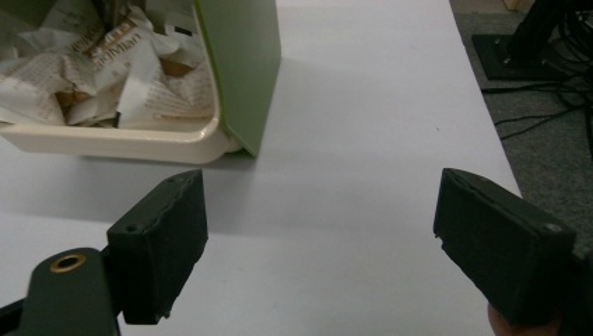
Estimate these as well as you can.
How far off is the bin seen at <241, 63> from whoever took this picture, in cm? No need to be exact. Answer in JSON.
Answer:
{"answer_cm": 16}
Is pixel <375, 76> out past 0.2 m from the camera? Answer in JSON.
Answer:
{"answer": true}
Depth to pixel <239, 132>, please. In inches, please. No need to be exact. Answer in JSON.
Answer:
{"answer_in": 7}
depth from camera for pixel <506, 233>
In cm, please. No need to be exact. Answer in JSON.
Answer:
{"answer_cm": 7}
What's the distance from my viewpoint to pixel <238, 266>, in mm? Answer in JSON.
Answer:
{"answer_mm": 171}
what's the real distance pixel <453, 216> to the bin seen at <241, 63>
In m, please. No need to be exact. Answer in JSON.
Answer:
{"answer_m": 0.13}
